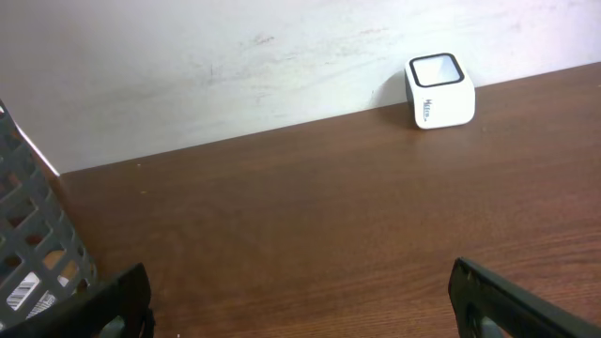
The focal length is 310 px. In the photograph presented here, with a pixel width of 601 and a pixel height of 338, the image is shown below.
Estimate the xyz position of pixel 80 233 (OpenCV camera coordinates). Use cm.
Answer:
(-32.5, 9.3, 44.3)

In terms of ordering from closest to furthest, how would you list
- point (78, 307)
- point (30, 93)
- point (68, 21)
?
point (78, 307), point (68, 21), point (30, 93)

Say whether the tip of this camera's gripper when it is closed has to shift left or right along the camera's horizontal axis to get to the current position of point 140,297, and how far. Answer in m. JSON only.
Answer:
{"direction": "left", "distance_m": 0.047}

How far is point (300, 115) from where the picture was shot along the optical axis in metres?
0.616

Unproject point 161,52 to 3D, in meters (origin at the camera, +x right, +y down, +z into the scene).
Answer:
(-0.250, -0.211, 0.542)

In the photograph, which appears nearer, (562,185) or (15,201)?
(15,201)

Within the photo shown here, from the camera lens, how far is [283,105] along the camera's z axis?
0.605 m

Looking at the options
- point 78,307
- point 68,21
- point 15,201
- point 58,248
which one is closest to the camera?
point 78,307

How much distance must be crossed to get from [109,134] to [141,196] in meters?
0.211

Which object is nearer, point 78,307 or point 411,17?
point 78,307

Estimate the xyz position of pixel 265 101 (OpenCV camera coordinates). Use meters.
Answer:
(-0.071, -0.133, 0.599)

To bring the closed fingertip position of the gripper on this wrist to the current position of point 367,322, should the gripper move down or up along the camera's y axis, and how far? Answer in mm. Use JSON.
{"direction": "down", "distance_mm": 91}

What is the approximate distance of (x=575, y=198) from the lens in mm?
315

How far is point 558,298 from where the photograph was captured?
0.769ft

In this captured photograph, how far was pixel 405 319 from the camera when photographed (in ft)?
0.803

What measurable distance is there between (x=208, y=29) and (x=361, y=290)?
484mm

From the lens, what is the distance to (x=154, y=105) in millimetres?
592

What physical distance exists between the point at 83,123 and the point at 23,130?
0.123 m

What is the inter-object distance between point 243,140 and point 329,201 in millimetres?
280

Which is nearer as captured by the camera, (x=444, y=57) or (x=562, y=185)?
(x=562, y=185)

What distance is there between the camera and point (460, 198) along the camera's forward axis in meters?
0.350

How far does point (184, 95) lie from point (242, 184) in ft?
0.798

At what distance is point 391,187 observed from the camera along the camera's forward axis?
391 mm

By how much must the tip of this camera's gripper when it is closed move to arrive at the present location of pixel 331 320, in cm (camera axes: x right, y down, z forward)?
(2.6, 9.4, 16.1)

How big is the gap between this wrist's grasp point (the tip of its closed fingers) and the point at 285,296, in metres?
0.209

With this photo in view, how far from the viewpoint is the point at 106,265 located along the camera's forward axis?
1.222 ft

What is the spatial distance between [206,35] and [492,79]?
21.61 inches
